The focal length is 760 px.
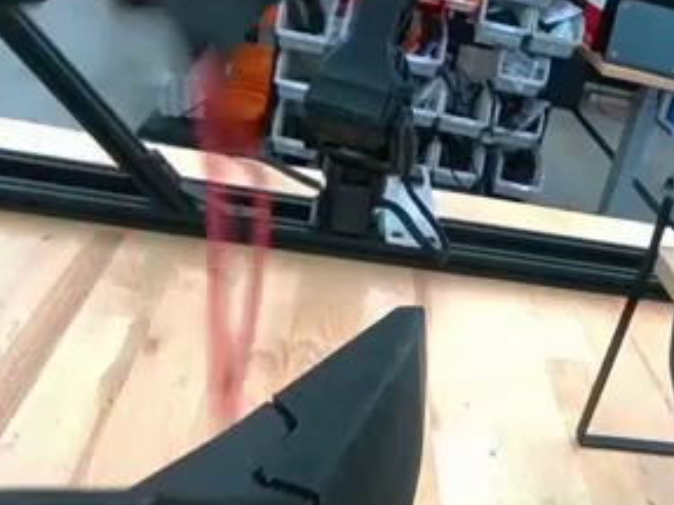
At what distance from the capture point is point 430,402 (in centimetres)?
50.6

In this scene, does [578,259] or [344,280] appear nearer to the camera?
[344,280]

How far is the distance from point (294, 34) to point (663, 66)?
106.6 cm

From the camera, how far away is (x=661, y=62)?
2.06 m

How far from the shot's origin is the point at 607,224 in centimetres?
80.0

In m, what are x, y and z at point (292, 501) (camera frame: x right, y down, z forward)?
(-0.003, 0.018, 0.058)

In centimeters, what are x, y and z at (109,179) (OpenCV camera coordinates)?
(-18.7, -6.2, 68.1)

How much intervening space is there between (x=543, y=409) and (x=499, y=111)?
1.88 metres

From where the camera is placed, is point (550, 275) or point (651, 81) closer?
point (550, 275)

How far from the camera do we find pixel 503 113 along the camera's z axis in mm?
2287

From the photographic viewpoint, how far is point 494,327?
1.962 ft

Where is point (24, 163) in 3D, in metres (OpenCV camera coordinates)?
(-0.255, -0.076, 0.683)

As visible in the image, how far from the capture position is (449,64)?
2.27 metres

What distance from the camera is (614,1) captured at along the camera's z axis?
204.0 cm

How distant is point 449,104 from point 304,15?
50.1cm

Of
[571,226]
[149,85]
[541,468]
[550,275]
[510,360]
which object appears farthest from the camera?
[149,85]

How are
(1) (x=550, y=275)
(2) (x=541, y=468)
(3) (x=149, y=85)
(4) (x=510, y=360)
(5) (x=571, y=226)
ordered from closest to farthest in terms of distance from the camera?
(2) (x=541, y=468) < (4) (x=510, y=360) < (1) (x=550, y=275) < (5) (x=571, y=226) < (3) (x=149, y=85)

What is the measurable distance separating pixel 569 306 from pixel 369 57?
0.27 m

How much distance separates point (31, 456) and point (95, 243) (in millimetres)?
229

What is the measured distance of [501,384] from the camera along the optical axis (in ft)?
1.75

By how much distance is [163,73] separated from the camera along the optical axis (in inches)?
124.48

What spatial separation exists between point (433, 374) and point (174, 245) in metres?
0.24

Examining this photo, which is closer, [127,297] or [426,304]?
[127,297]
